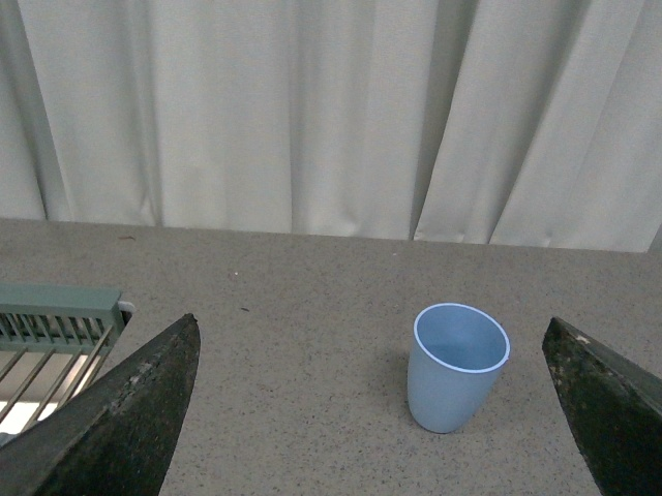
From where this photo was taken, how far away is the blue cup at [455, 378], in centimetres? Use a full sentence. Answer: The blue cup at [455, 378] lies at roughly 31.9 centimetres from the camera.
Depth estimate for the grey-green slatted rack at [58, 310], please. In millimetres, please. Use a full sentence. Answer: The range from the camera to the grey-green slatted rack at [58, 310] is 487 millimetres.
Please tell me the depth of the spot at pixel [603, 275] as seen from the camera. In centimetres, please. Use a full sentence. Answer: The spot at pixel [603, 275] is at a depth of 62.3 centimetres.
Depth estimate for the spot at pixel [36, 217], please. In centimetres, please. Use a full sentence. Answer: In this image, the depth of the spot at pixel [36, 217] is roughly 65.5 centimetres.
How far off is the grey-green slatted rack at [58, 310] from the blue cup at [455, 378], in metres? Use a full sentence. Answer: Taking depth into account, the blue cup at [455, 378] and the grey-green slatted rack at [58, 310] are 0.453 metres apart.
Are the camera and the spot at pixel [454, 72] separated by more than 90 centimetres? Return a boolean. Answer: False
